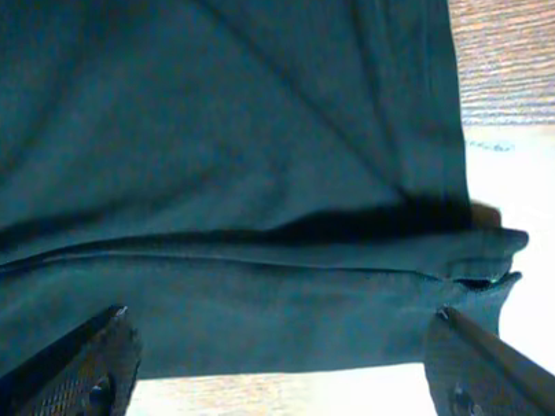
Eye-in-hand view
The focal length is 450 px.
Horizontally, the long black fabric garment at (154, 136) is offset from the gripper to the left.
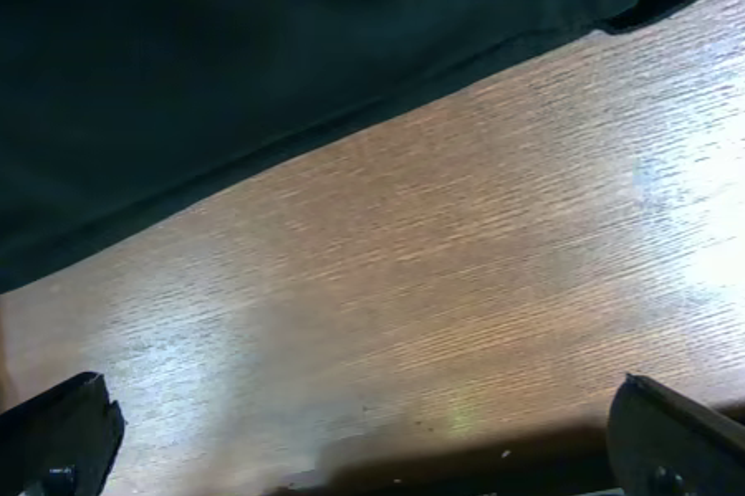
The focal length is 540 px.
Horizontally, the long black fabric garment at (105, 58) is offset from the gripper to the left.
